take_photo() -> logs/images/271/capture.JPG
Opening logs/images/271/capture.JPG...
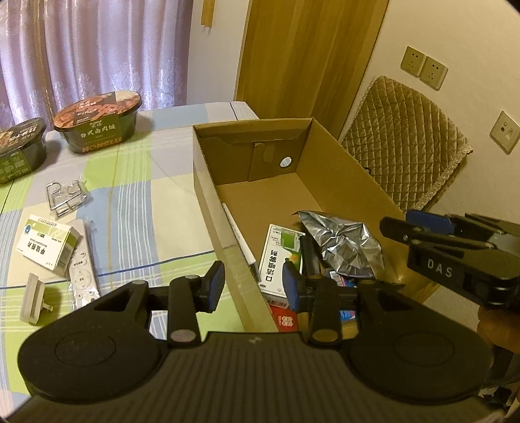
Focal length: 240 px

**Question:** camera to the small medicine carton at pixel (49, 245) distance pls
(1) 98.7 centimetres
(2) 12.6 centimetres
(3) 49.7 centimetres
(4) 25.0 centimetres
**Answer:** 4

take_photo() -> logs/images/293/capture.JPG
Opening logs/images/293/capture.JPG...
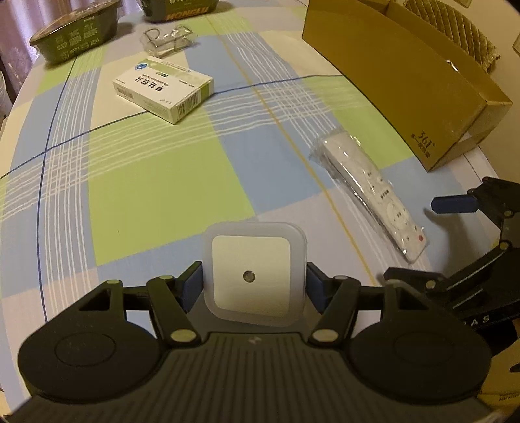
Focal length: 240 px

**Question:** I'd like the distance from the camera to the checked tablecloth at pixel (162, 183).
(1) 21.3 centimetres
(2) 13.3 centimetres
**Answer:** 1

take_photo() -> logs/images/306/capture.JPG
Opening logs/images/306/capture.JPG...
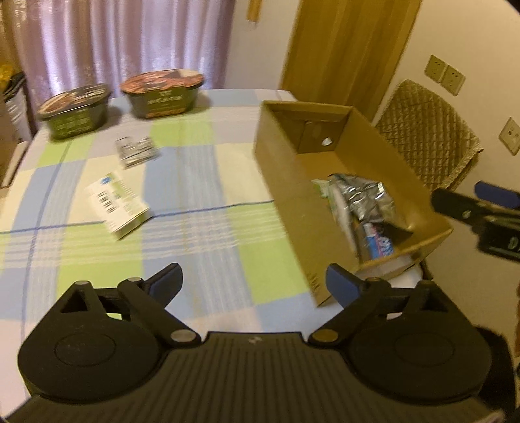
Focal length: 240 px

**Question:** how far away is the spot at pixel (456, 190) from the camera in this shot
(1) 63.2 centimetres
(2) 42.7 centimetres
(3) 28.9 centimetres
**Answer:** 1

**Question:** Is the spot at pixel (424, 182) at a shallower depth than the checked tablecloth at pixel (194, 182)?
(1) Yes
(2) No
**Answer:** 2

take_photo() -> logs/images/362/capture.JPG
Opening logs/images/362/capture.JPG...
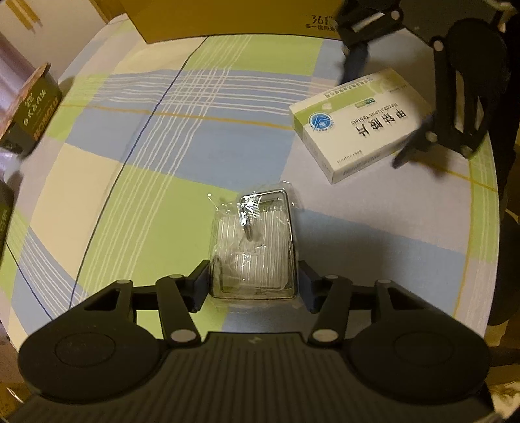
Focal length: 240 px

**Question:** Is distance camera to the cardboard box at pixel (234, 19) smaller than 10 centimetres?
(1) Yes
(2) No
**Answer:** 2

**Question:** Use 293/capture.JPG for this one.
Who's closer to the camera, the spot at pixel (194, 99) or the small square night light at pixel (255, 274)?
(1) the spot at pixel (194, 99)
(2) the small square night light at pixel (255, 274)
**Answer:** 2

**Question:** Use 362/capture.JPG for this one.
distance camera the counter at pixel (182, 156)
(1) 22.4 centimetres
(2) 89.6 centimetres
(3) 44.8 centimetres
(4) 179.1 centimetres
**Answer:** 1

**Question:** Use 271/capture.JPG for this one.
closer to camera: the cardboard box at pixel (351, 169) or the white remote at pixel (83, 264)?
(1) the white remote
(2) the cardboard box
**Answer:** 1

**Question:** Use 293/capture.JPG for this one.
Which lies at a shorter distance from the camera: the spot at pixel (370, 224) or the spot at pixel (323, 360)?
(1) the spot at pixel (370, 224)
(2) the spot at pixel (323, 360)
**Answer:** 2

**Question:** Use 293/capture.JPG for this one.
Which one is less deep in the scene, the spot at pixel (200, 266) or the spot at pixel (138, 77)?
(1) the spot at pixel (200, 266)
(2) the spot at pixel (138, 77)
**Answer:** 1

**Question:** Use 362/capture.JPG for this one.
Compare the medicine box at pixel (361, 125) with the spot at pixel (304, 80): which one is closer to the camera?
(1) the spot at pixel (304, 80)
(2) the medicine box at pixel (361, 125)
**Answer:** 2

